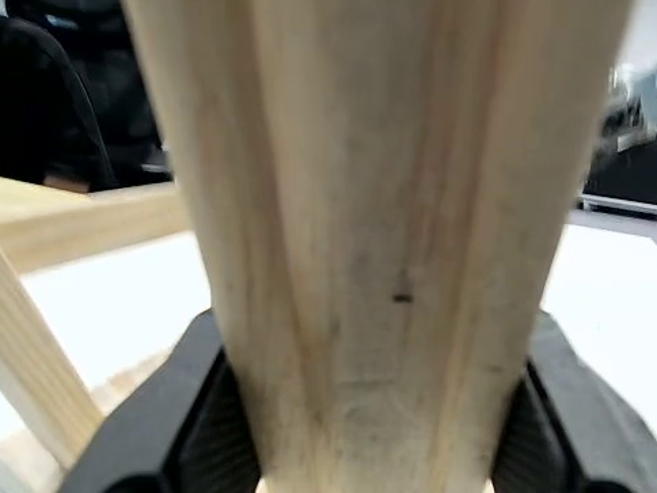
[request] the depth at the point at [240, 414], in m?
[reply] 0.069 m
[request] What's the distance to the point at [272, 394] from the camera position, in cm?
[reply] 6.6 cm
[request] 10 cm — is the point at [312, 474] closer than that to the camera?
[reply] yes
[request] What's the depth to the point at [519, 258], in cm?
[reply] 5.1 cm
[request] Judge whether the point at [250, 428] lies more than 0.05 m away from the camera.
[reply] yes
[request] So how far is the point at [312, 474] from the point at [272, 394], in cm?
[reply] 2.0 cm
